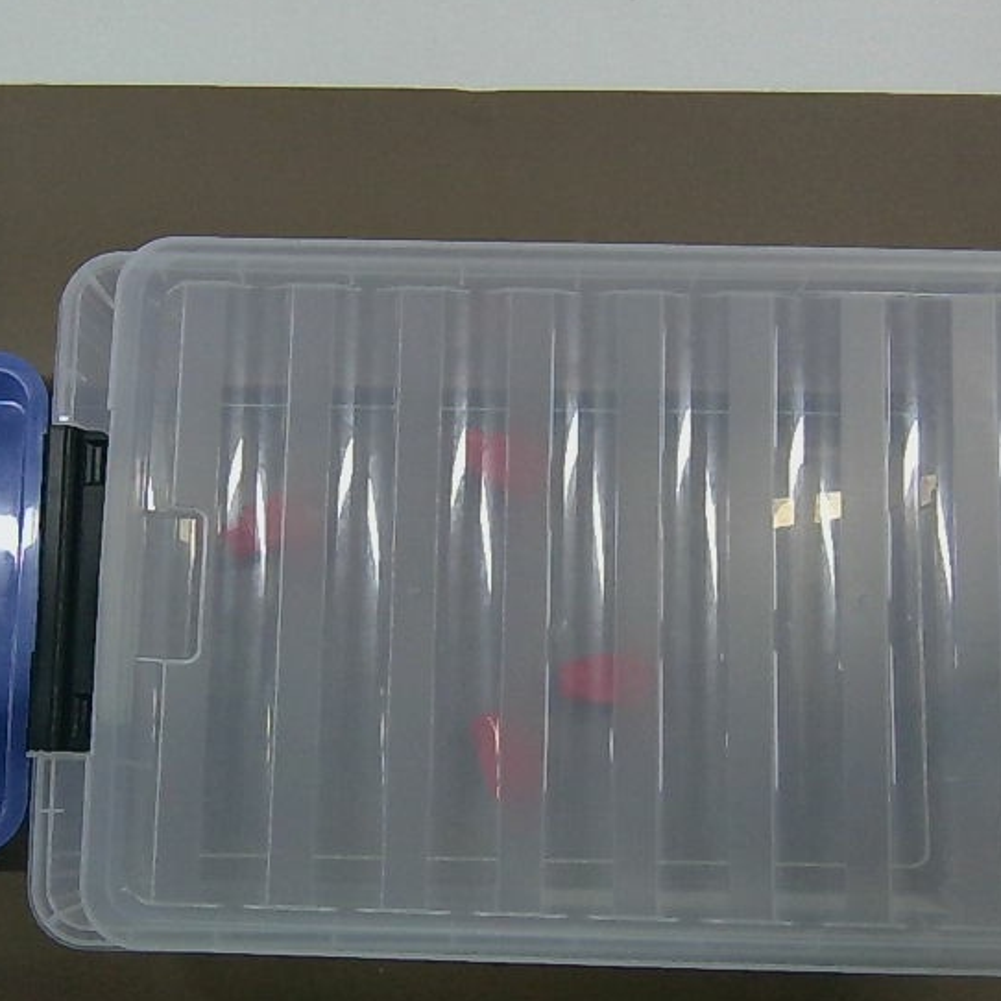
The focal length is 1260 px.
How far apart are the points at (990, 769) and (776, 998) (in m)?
0.24
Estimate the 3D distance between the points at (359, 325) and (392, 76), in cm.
30.2
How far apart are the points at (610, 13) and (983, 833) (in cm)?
62.5
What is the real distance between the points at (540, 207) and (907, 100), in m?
0.27
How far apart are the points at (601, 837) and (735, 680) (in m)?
0.11
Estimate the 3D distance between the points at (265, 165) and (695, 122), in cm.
30.5
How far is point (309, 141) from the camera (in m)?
0.89
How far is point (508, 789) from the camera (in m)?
0.68
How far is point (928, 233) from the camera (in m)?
0.89
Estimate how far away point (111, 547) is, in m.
0.69
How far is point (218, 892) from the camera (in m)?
0.67
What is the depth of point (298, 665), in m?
0.68
